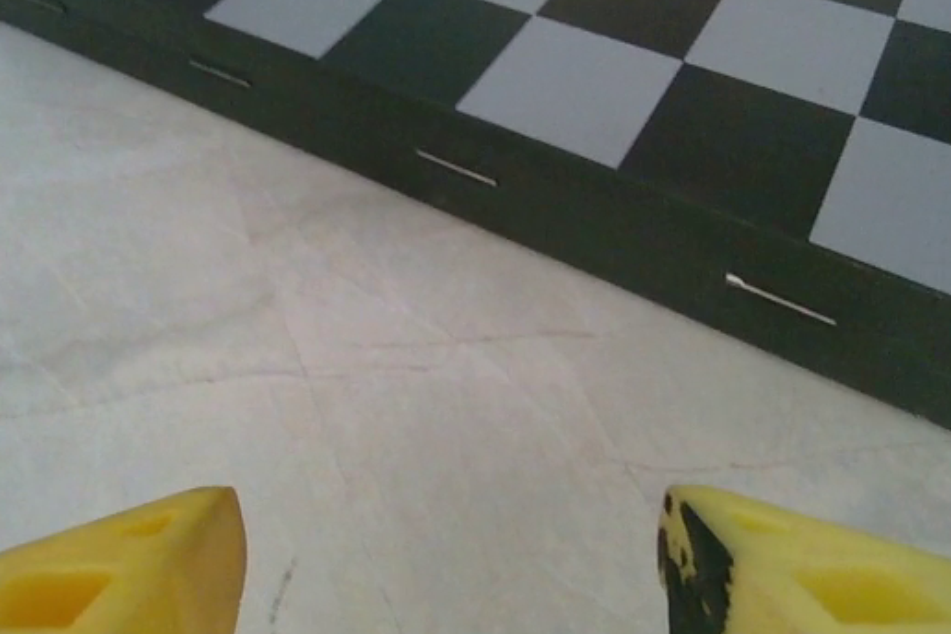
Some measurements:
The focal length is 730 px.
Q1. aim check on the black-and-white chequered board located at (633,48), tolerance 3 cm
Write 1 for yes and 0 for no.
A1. 0

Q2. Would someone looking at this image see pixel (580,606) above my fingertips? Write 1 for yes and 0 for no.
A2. 0

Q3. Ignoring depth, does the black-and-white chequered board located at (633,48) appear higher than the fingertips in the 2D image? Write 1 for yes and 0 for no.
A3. 1

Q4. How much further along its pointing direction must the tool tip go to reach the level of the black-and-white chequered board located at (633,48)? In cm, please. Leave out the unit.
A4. 11.2

